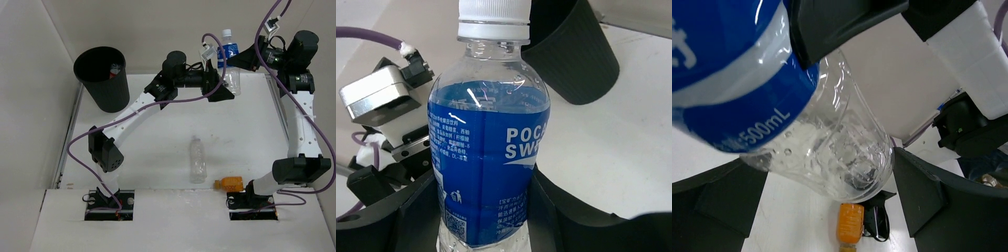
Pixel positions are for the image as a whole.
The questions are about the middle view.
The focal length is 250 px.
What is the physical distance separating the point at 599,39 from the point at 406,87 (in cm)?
58.2

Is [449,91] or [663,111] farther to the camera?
[663,111]

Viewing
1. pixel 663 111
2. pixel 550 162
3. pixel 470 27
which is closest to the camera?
pixel 470 27

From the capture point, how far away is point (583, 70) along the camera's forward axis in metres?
0.646

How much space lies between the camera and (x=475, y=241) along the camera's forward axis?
11.6cm

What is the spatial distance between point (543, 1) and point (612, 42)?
266mm

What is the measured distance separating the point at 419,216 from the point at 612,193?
21.83 inches

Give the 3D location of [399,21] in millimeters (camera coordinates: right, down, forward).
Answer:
(-313, -314, 737)

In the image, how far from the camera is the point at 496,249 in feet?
0.409

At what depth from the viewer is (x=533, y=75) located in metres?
0.107

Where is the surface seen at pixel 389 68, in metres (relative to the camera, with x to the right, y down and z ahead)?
(-0.076, -0.038, 0.161)

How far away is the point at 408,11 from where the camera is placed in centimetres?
73.5

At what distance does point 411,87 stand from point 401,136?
0.054 meters

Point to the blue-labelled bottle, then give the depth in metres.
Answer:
(487, 150), 0.098 metres

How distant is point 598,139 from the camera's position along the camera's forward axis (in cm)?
66.0

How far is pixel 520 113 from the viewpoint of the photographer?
9.6 cm

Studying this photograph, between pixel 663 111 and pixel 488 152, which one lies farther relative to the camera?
pixel 663 111

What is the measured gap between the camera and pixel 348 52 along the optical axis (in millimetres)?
722
